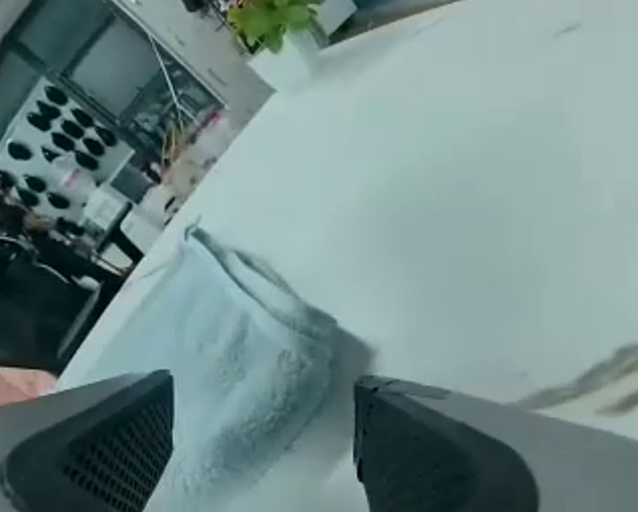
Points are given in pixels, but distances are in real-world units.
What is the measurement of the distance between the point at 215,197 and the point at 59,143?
128.21 inches

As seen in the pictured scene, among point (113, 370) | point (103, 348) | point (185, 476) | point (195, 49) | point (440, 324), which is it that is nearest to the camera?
point (440, 324)

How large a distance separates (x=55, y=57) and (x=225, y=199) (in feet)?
10.908

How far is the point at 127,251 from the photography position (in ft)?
3.433

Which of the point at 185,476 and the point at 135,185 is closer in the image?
the point at 185,476

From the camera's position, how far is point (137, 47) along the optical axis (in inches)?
84.14

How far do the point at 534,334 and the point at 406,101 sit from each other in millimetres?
172

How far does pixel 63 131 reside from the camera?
217.7 cm

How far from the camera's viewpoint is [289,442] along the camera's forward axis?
11.6 cm

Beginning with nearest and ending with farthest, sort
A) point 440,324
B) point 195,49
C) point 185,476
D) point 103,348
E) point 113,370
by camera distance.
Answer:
point 440,324
point 185,476
point 113,370
point 103,348
point 195,49

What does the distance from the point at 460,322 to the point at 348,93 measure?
0.233 metres

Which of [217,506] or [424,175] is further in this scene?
[424,175]

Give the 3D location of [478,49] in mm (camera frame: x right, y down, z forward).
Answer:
(118, -140, 179)

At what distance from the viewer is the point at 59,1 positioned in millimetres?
1589

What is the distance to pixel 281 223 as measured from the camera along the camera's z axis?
0.210m

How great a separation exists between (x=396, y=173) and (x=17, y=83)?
12.041 ft

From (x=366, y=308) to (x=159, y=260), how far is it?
28.3 cm

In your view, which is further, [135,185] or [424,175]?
[135,185]

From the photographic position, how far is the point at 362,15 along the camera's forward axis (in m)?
2.075

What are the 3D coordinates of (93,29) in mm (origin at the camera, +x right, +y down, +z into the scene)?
(-2029, -2125, 1877)

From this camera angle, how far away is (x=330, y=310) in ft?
0.474

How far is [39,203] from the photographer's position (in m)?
2.358

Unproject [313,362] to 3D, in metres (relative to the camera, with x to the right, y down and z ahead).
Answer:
(-0.001, 0.047, 0.133)
